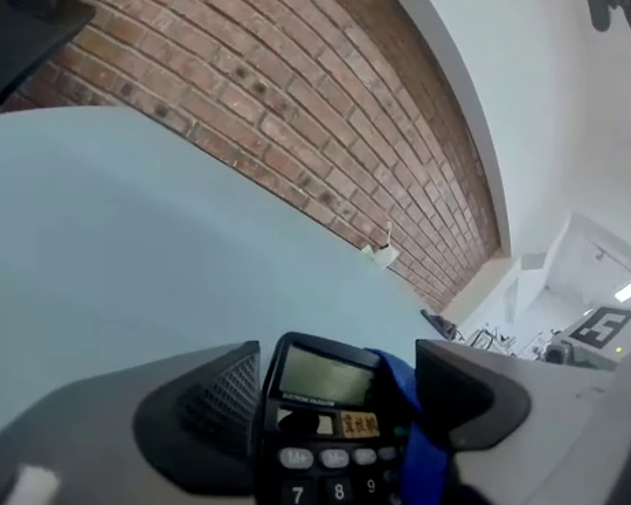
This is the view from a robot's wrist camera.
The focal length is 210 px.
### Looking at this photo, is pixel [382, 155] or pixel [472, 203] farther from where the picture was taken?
pixel [472, 203]

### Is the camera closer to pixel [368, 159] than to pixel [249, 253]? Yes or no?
no

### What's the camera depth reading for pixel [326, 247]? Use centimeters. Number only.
53.7

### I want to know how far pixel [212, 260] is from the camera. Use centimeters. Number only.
20.5

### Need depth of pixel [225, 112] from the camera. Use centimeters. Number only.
43.4

